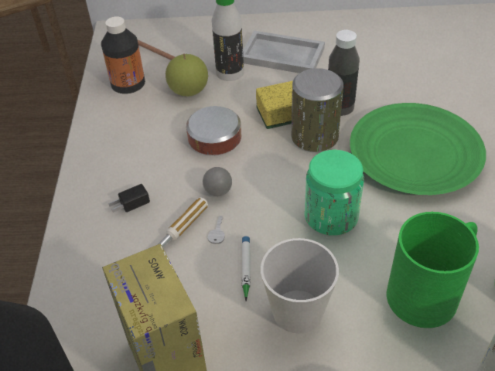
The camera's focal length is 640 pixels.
The object referred to as the mug @ (437, 251) is roughly 5.5 in long.
The maximum extent of the jar @ (333, 192) is roughly 4.5 in.
The image puts the screwdriver at a depth of 34.5 in.
The estimated width of the can @ (213, 131) is 3.3 in.
The breadth of the mug @ (437, 251) is about 3.3 in.
For the jar @ (333, 192), the width is 2.8 in.
